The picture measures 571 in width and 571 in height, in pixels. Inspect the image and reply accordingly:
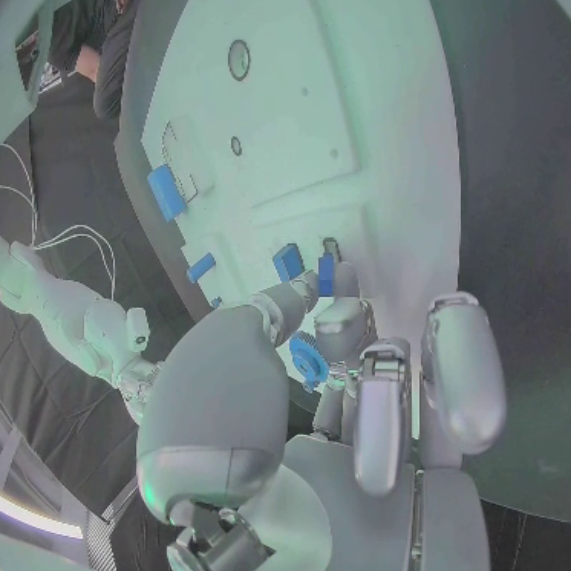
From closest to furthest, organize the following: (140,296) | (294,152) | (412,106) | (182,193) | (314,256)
1. (412,106)
2. (294,152)
3. (314,256)
4. (182,193)
5. (140,296)

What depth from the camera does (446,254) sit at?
8.9 centimetres

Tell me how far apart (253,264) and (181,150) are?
121 mm

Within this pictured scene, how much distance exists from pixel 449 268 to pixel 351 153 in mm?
72

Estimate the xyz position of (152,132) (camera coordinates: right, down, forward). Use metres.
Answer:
(-0.194, -0.183, 0.243)

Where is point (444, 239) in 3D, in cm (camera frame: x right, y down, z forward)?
(8.1, -2.2, 8.6)

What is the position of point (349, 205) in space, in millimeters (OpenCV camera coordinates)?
(37, -38, 114)

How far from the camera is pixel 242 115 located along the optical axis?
0.129m

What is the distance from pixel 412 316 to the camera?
121mm

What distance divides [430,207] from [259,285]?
0.187 metres

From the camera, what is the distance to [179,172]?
0.678ft

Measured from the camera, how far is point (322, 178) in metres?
0.114

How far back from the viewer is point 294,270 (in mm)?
157

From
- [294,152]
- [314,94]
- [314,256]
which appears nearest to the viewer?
[314,94]

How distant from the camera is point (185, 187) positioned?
0.208 meters

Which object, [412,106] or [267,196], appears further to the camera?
[267,196]

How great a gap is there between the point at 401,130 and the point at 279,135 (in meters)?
0.071

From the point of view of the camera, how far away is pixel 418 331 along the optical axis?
122 millimetres

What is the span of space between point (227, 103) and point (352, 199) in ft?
0.357

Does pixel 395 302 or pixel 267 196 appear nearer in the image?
pixel 395 302

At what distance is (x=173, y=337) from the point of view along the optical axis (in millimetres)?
1117

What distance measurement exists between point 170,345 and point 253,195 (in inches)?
46.96

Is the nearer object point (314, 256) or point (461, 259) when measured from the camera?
point (461, 259)
